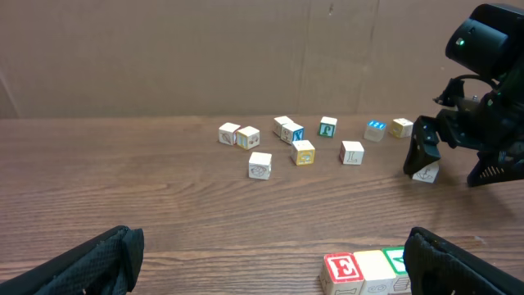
How far forward, along the gripper's axis, is the white teal-sided wooden cube seen at (373, 265) from the tips of the jaws?
[1] 4.9 cm
[2] 10.4 cm
[2] 10.4 cm
How far must the jaws travel forward to reach the level of the green block seen at (394, 253)?
[1] 25.1 cm
[2] 11.7 cm
[2] 11.7 cm
Shift the hand to face the white teal-sided wooden cube seen at (373, 265): how much over and up or down?
[1] 10.5 cm to the right, 13.5 cm down
[2] 10.5 cm to the right, 13.5 cm up
[3] 10.5 cm to the left, 13.5 cm down
[4] 10.5 cm to the left, 13.5 cm up
[1] 10.5 cm to the right, 13.5 cm down
Which way is the green block seen at (394, 253), left or right of the gripper jaws?
[1] left
[2] right
[2] right
